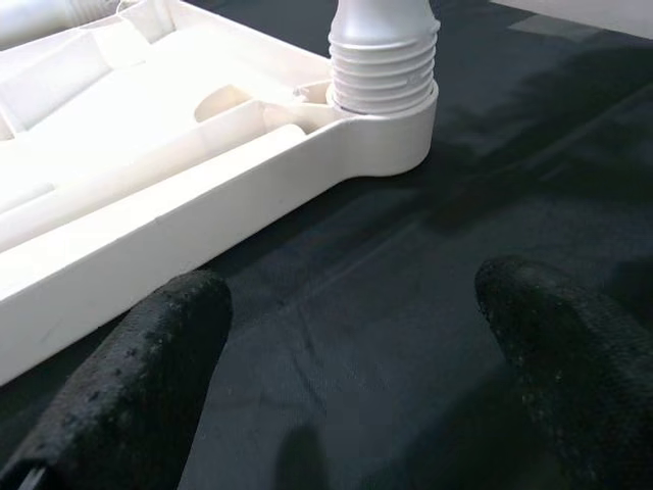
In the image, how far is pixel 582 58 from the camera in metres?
0.326

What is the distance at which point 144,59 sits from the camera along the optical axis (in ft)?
1.227

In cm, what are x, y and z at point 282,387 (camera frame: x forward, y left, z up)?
(16.9, 2.0, -5.9)

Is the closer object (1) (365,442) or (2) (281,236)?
(1) (365,442)

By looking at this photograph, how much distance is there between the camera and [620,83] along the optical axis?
0.966 ft

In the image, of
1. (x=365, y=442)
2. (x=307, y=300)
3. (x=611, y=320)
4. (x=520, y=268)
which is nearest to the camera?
(x=611, y=320)

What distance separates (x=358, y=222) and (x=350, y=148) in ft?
0.132

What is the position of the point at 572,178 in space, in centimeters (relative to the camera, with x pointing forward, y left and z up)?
(23.4, -13.6, 3.7)

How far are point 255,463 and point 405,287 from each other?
0.323 ft

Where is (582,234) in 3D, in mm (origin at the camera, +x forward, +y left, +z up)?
(207, -125, 5)

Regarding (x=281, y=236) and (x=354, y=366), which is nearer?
(x=354, y=366)

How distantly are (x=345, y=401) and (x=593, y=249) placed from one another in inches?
5.51

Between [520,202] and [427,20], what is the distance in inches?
4.17

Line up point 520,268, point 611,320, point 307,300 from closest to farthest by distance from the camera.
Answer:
point 611,320 → point 520,268 → point 307,300

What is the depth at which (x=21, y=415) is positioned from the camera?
168 millimetres

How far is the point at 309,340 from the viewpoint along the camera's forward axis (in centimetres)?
18.3

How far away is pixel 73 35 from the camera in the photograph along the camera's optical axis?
1.135 ft

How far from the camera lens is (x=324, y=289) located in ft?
0.658

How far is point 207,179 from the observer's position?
0.673 feet

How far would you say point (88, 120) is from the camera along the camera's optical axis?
0.309m

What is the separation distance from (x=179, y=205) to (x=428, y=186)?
0.138m

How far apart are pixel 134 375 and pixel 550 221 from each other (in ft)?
0.697
